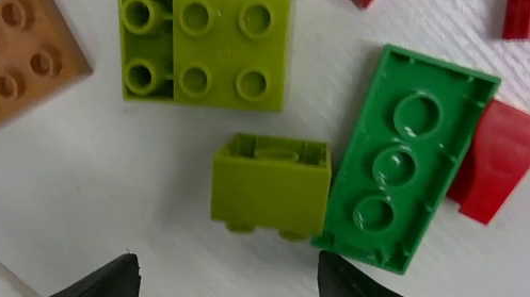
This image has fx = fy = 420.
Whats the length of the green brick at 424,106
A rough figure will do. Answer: about 63 millimeters
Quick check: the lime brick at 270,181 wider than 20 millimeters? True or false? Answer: true
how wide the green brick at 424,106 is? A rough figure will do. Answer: about 31 millimeters
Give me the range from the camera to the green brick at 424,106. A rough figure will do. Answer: about 117 millimeters
